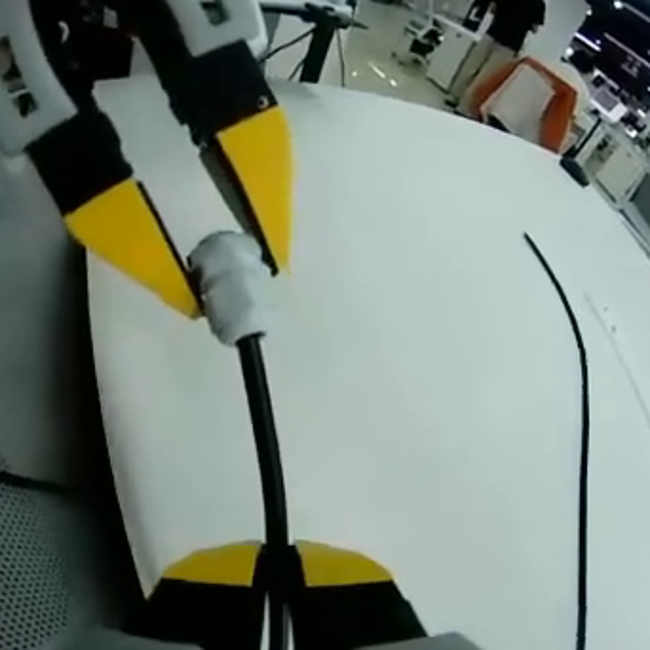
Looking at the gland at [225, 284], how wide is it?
roughly 0.8 inches

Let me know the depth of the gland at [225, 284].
roughly 4.2 inches

